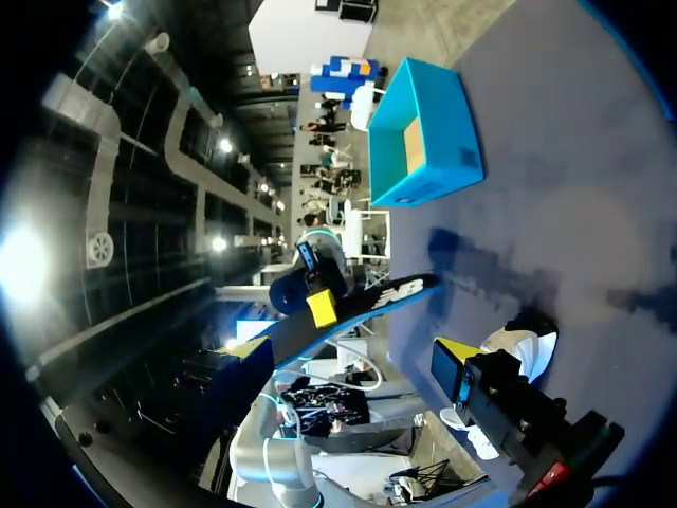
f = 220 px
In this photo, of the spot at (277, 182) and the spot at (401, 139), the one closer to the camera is the spot at (401, 139).
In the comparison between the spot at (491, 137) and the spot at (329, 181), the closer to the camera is the spot at (491, 137).
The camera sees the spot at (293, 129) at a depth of 6.3 meters.
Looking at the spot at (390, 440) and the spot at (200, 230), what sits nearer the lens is the spot at (390, 440).
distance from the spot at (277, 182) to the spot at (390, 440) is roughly 7.5 meters
